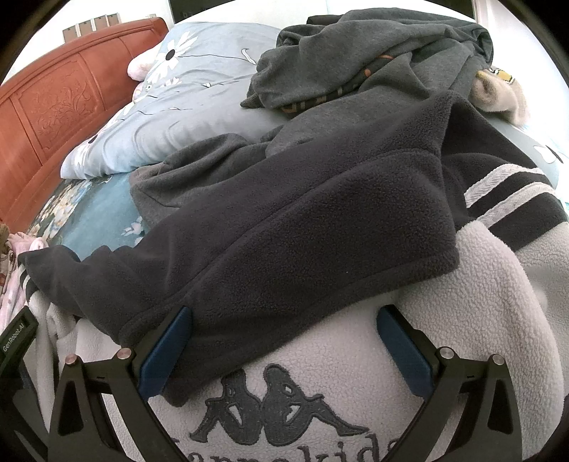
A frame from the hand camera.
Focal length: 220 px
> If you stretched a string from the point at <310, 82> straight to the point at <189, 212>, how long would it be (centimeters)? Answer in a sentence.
The real-world distance between the point at <310, 82> and the point at <189, 212> is approximately 15.2 cm.
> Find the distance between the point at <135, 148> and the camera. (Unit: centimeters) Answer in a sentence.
Along the camera's viewing axis, the point at <135, 148> is 24.3 cm out.
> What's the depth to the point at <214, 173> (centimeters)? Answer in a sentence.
The point at <214, 173> appears at a camera distance of 16.6 cm.
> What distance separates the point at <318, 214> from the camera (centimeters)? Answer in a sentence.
From the viewpoint of this photo, the point at <318, 214> is 8.4 cm away.
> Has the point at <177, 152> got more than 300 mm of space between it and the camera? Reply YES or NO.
NO
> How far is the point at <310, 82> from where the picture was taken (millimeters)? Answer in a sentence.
The camera is separated from the point at <310, 82> by 155 mm.
